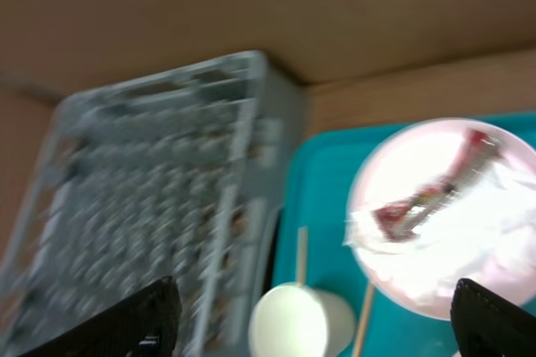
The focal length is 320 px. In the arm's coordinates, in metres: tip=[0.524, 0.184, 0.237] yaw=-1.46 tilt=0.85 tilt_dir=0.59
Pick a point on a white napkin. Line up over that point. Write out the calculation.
White napkin: at (499, 224)
Spot straight below the gripper: (435, 282)
Gap right in the picture ≈ 0.059 m
Gap up in the picture ≈ 0.050 m
Picture right, in the arm's axes = (cos(yaw), sin(yaw)) = (cos(-1.46), sin(-1.46)) = (0.111, -0.994)
Picture up, in the arm's axes = (-sin(yaw), cos(yaw)) = (0.994, 0.111)
Move = gap right × picture right + gap up × picture up = 0.059 × (0.111, -0.994) + 0.050 × (0.994, 0.111) = (0.056, -0.053) m
New position = tip + move = (0.524, 0.184) + (0.056, -0.053) = (0.580, 0.131) m
Distance to move = √(0.056² + (-0.053)²) = 0.077 m
Lined up before the move (within 0.02 m)? 0.077 ≥ 0.02, so no
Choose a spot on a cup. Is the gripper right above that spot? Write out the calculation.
Cup: at (303, 318)
Spot straight below the gripper: (435, 282)
Gap right in the picture ≈ -0.099 m
Gap up in the picture ≈ -0.029 m
Picture right, in the arm's axes = (cos(yaw), sin(yaw)) = (cos(-1.46), sin(-1.46)) = (0.111, -0.994)
Picture up, in the arm's axes = (-sin(yaw), cos(yaw)) = (0.994, 0.111)
Move = gap right × picture right + gap up × picture up = -0.099 × (0.111, -0.994) + (-0.029) × (0.994, 0.111) = (-0.040, 0.095) m
New position = tip + move = (0.524, 0.184) + (-0.040, 0.095) = (0.484, 0.279) m
Distance to move = √((-0.040)² + 0.095²) = 0.103 m
Lined up (within 0.02 m)? 0.103 ≥ 0.02, so no
